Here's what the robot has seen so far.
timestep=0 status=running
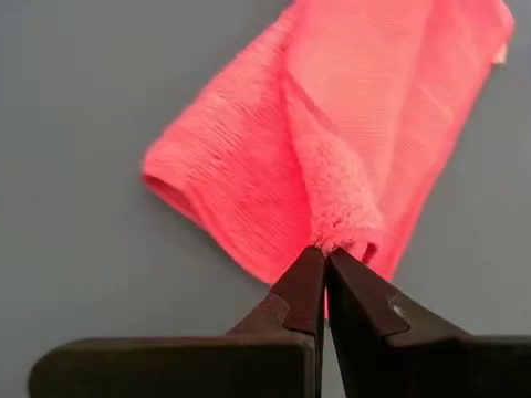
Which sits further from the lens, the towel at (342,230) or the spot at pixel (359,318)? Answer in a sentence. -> The towel at (342,230) sits farther back.
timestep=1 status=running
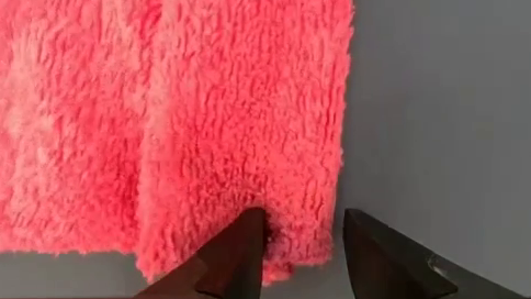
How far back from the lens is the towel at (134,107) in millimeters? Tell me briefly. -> 113 mm from the camera.
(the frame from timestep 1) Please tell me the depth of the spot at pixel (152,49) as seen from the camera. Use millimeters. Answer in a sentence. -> The spot at pixel (152,49) sits about 111 mm away.
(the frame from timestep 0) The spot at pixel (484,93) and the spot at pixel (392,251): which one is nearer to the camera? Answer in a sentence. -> The spot at pixel (392,251) is in front.
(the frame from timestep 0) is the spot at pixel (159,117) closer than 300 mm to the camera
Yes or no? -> yes
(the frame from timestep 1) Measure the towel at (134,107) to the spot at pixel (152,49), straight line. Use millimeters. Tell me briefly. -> Close to 19 mm.
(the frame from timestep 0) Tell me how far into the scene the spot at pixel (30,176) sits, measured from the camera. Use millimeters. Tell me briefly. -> Somewhere near 150 mm.
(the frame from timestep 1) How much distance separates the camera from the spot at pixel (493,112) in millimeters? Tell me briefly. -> 110 mm.
